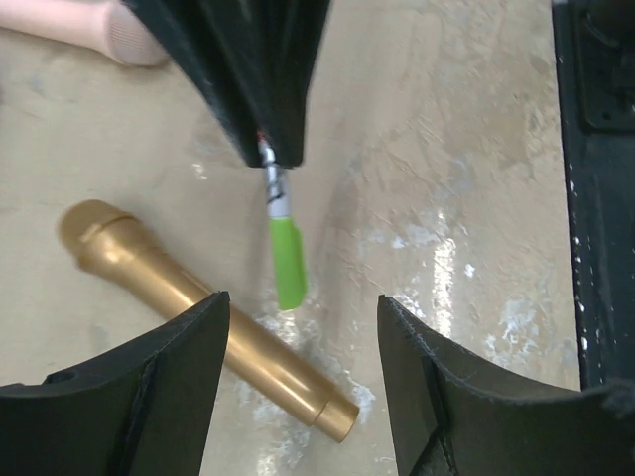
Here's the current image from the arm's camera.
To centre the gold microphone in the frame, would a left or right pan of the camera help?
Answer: Left.
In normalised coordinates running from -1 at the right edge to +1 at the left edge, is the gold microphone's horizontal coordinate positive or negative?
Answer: Positive.
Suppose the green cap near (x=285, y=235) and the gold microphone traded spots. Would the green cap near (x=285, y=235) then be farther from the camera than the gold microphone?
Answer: Yes.
